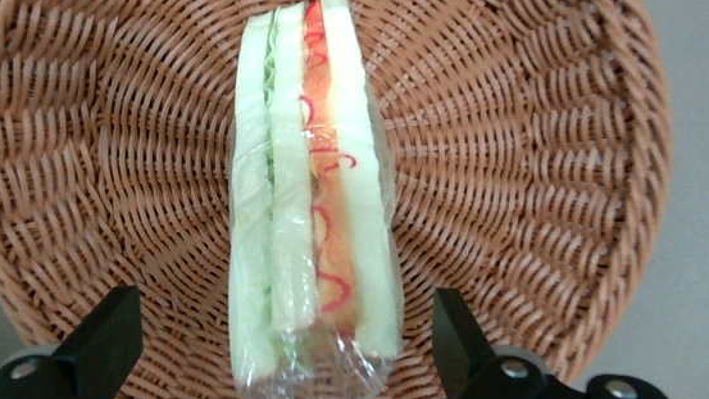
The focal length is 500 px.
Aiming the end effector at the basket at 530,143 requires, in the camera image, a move up.
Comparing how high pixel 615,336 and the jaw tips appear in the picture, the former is lower.
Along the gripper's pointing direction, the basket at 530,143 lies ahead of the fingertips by 8.5 centimetres.
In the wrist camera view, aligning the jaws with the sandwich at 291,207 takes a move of 0.1 centimetres right and 3.2 centimetres up.
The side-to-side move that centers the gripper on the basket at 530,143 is 11.1 centimetres right.
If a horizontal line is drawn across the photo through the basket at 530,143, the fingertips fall below it.
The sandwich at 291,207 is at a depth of 15.2 centimetres.
